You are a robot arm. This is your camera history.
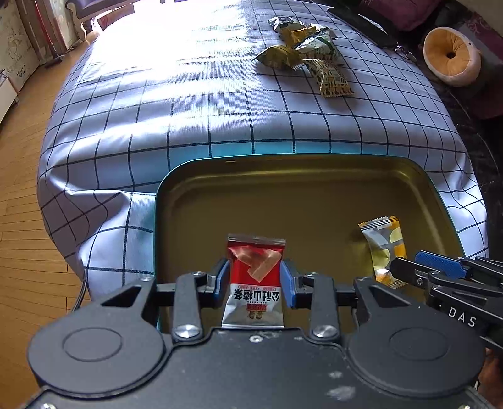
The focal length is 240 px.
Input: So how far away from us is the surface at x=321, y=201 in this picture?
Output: roughly 0.22 meters
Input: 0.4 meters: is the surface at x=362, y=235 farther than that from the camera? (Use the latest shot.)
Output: no
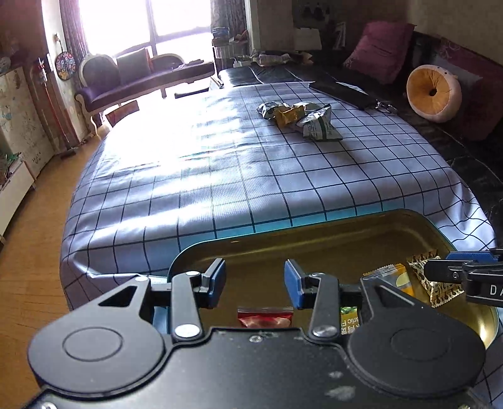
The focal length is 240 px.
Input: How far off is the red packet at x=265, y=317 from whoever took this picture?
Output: roughly 0.18 meters
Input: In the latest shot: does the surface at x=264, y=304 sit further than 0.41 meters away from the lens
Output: no
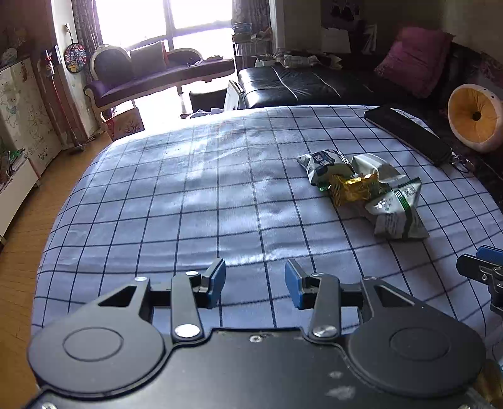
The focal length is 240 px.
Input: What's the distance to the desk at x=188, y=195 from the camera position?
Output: roughly 0.26 meters
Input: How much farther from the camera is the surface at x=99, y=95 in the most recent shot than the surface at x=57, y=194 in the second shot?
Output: 0.41 meters
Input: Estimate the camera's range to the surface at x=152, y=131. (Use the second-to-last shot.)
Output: roughly 0.41 meters
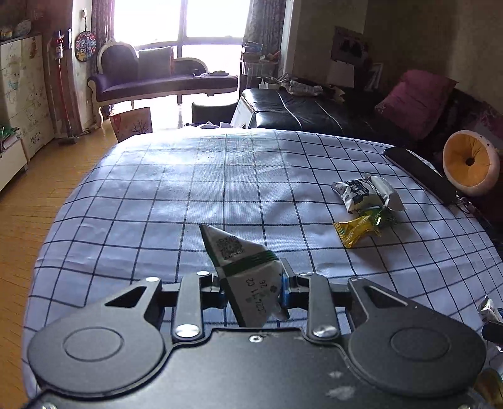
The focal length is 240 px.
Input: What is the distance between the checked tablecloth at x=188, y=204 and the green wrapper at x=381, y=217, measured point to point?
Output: roughly 0.22 meters
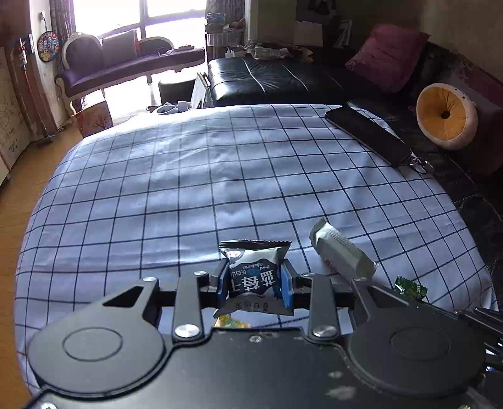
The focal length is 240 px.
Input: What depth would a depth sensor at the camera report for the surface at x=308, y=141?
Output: roughly 0.34 meters
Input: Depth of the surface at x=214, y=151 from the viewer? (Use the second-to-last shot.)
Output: roughly 0.33 meters
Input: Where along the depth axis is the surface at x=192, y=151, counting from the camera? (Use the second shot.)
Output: roughly 0.35 meters
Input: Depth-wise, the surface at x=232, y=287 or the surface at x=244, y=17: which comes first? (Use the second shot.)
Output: the surface at x=232, y=287
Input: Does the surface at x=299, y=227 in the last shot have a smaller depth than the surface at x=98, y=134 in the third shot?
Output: yes
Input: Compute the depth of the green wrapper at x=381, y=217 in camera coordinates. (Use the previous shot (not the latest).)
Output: roughly 0.24 meters
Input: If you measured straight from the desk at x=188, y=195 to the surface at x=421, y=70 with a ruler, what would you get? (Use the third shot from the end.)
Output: roughly 1.70 meters
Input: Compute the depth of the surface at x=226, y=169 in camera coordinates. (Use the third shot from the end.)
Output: roughly 0.29 meters
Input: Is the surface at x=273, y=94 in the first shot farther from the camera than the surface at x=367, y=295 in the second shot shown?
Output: yes
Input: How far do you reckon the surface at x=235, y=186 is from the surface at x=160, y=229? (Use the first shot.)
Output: roughly 0.08 meters
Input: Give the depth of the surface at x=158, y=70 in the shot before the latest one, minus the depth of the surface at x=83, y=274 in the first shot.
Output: 1.87 meters
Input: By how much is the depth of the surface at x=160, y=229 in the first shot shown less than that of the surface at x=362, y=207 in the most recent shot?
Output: 0.08 meters
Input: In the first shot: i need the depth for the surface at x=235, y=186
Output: roughly 0.21 meters
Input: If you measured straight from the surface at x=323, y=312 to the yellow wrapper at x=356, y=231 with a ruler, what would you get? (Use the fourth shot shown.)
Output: roughly 0.18 meters
